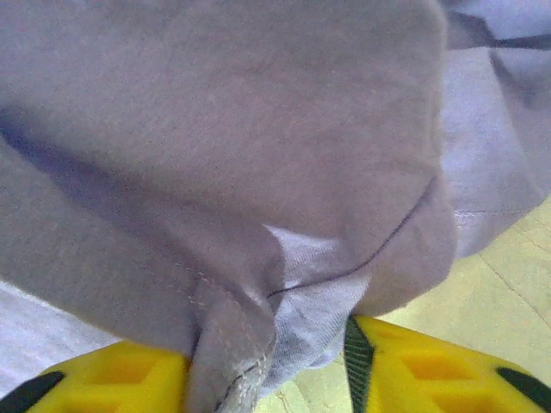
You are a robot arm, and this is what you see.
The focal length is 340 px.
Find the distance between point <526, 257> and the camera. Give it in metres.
0.158 metres.
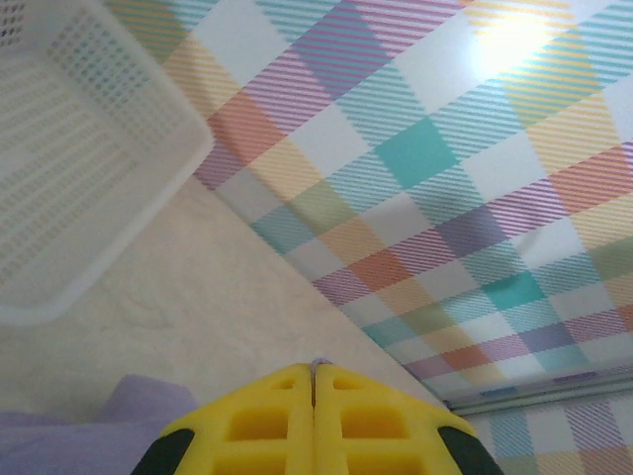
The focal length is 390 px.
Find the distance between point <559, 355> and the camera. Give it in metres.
0.824 metres.
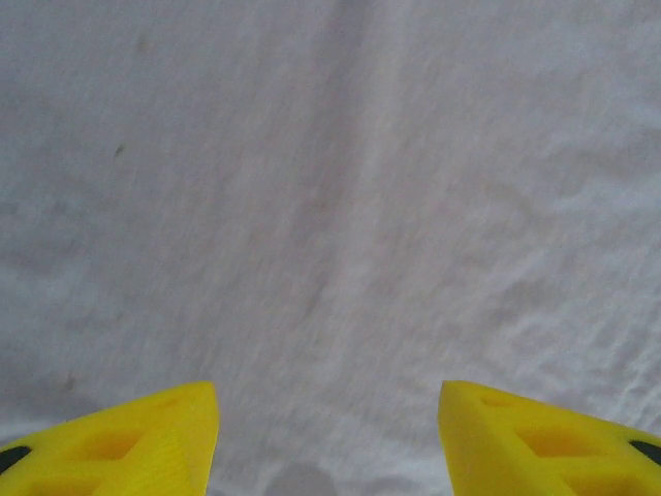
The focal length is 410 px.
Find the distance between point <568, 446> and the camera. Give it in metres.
0.069 metres.
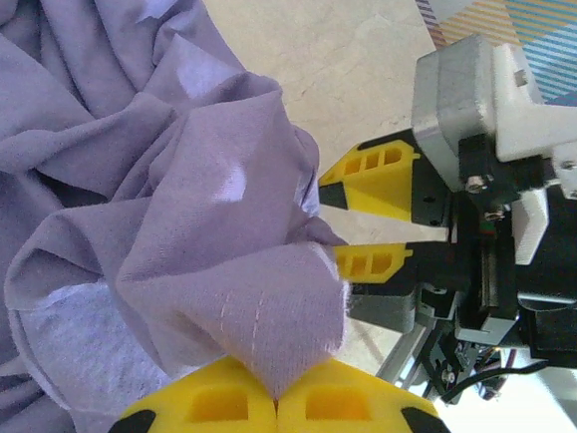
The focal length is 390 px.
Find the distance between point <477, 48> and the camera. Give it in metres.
0.130 metres.
